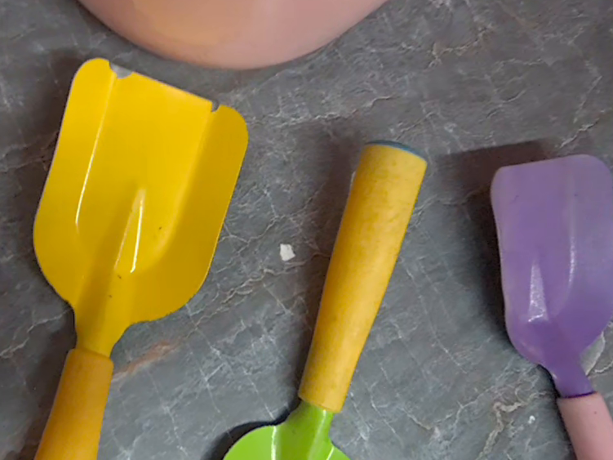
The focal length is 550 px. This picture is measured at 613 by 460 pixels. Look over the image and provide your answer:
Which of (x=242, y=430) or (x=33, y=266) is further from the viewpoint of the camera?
(x=242, y=430)

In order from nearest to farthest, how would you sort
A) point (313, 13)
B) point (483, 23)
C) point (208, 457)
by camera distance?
point (313, 13) → point (208, 457) → point (483, 23)

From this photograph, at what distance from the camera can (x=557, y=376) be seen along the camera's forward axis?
0.294 m

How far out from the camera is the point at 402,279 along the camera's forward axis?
0.272m

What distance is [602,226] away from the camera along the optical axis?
0.307 m

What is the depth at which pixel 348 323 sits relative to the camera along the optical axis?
0.229 m

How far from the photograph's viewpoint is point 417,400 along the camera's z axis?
265 mm

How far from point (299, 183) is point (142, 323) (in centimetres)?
9.2

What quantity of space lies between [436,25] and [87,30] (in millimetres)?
180

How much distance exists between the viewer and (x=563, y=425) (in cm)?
30.1

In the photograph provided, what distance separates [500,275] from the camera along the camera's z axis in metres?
0.299

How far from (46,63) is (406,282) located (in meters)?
0.183

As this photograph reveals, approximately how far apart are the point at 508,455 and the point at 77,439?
19.6 cm

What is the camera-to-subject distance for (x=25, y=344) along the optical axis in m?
0.187

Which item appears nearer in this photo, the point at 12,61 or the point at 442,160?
the point at 12,61

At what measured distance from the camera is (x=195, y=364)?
21.9 cm

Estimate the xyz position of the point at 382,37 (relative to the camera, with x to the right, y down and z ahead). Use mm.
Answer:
(34, -90, 288)

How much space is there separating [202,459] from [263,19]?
15.5cm

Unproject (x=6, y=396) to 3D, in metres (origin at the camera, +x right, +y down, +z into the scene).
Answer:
(-0.107, 0.057, 0.182)

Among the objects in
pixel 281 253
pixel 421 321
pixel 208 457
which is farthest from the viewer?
pixel 421 321

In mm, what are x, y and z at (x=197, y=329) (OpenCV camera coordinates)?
(-45, 38, 221)

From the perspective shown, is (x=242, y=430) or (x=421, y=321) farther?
(x=421, y=321)

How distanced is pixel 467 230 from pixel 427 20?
102 millimetres
